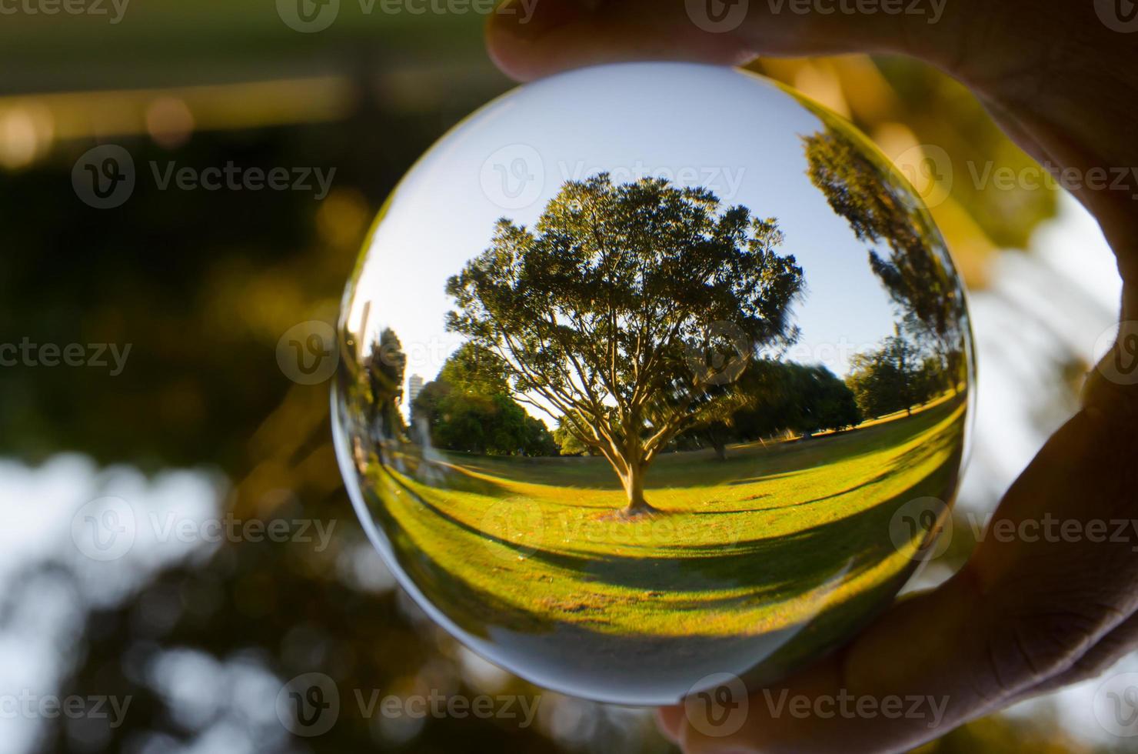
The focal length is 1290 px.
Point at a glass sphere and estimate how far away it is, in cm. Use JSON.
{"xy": [652, 383], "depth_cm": 14.4}
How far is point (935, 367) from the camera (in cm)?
16.1
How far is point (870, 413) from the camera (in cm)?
15.3
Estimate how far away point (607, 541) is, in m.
0.148
